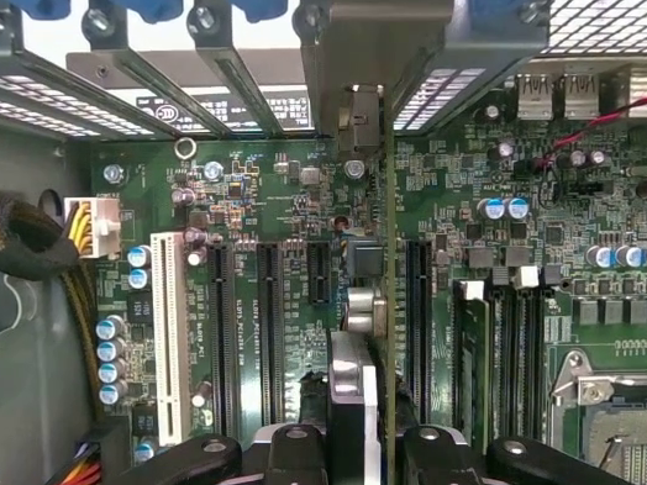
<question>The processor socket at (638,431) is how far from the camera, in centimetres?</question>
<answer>20.4cm.</answer>
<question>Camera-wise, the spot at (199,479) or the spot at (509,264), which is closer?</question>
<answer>The spot at (199,479).</answer>
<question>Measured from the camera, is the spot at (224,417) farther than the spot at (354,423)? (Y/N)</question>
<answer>Y.</answer>
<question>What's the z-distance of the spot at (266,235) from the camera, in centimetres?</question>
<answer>20.3cm.</answer>
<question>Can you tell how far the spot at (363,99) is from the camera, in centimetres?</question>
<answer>13.5cm.</answer>
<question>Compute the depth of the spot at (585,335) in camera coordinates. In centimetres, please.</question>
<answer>20.4cm.</answer>
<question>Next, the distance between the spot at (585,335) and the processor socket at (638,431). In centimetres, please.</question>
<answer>4.8cm.</answer>
